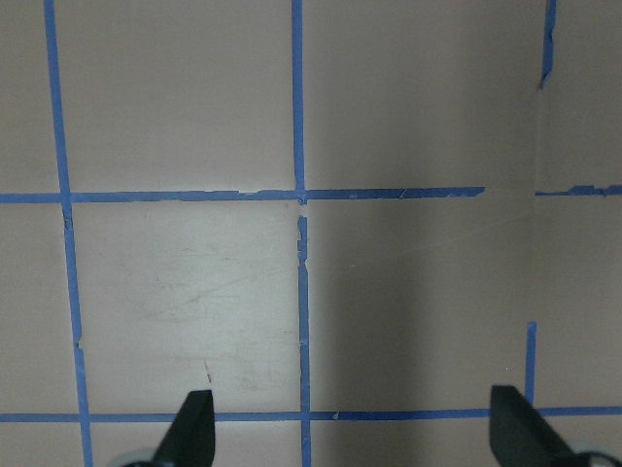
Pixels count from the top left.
pixel (331, 171) camera distance (mm) = 453
3D dist pixel (391, 283) to pixel (98, 123) (mm) = 336
estimated 3D distance, pixel (494, 71) to pixel (287, 442) (mm) = 439
